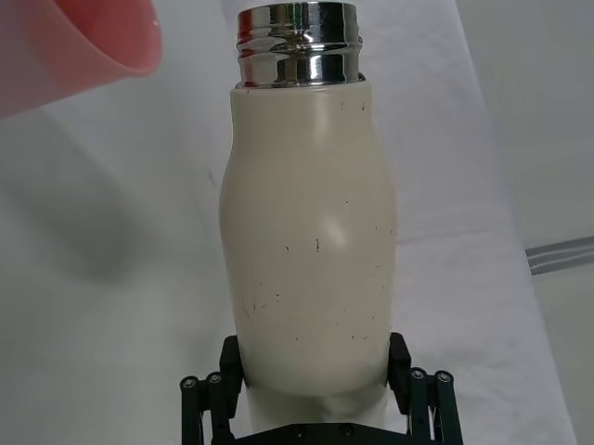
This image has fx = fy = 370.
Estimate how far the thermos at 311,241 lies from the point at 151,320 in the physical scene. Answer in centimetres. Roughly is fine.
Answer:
16cm
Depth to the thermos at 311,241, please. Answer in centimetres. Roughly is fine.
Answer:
Looks like 12cm.
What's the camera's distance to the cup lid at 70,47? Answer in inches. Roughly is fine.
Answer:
It's 5in away.
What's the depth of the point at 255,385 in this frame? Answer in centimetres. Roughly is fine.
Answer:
It's roughly 15cm from the lens.
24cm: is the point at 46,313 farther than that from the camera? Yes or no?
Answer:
No
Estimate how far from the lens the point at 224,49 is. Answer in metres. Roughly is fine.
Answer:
Somewhere near 0.48m.
